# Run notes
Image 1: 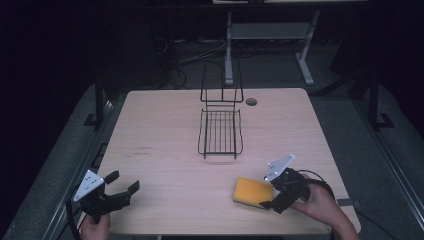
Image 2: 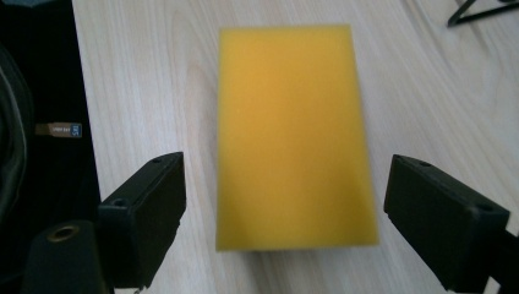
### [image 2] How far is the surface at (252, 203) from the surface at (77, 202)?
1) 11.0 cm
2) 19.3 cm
2)

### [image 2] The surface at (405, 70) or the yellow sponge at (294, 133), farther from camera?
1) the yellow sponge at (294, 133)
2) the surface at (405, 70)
2)

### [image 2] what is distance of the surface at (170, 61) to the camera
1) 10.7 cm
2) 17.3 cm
2)

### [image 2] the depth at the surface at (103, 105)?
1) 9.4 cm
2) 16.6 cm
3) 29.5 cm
2)

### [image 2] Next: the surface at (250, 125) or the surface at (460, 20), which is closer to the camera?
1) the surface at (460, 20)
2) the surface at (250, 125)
2)

